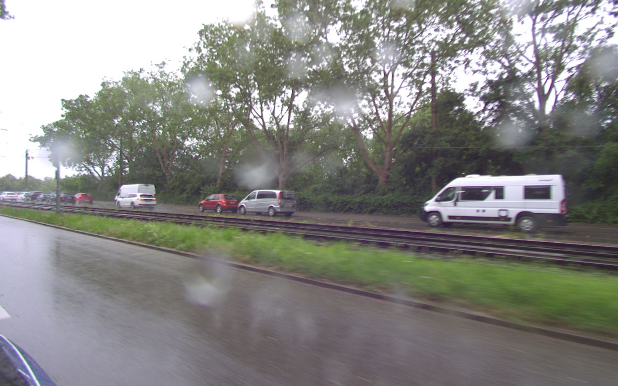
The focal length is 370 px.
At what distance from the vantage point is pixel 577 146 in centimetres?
2096

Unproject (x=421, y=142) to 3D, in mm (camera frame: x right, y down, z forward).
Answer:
(7726, -3347, 24854)

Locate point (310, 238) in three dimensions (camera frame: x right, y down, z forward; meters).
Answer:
(0.05, 1.34, 11.10)

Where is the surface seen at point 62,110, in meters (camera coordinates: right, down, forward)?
(-32.51, -10.65, 49.10)

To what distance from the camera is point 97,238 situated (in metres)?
11.9

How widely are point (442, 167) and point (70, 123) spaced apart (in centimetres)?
5923

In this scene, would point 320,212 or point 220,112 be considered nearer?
point 320,212

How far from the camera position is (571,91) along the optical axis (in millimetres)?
32580

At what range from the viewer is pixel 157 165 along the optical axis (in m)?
48.5

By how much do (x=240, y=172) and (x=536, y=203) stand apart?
3262 cm

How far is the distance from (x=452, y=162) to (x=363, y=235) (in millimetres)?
13506

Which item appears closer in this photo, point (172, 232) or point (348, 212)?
point (172, 232)

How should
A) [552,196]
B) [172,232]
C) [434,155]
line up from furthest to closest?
[434,155]
[552,196]
[172,232]

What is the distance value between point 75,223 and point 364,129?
24443 mm

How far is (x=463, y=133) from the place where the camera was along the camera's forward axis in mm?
22576

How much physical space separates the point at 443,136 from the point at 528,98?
5.36 meters

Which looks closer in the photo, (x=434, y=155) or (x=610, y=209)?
(x=610, y=209)

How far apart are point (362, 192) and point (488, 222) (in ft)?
42.3

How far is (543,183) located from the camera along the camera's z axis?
15.3 meters

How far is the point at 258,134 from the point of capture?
4153cm

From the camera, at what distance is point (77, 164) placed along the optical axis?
56446mm

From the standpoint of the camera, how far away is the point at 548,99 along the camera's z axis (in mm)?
22107

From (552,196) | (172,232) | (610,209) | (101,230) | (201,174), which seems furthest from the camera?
(201,174)
